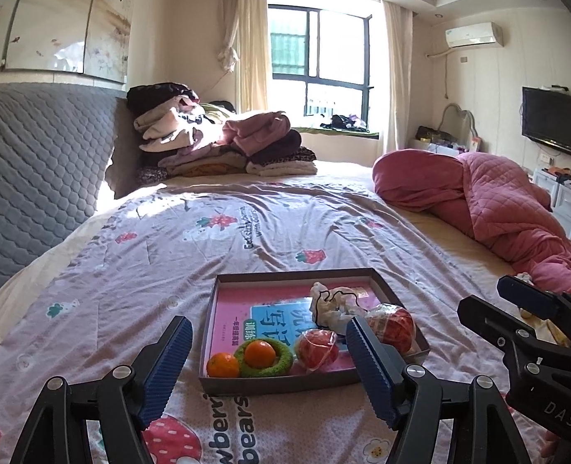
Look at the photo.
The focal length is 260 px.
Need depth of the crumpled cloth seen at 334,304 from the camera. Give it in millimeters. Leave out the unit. 362
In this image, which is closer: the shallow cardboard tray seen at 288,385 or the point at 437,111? shallow cardboard tray seen at 288,385
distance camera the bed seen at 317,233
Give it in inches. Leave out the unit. 26.6
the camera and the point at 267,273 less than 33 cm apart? nope
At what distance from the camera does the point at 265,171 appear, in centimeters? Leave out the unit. 128.5
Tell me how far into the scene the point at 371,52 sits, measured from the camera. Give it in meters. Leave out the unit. 2.958
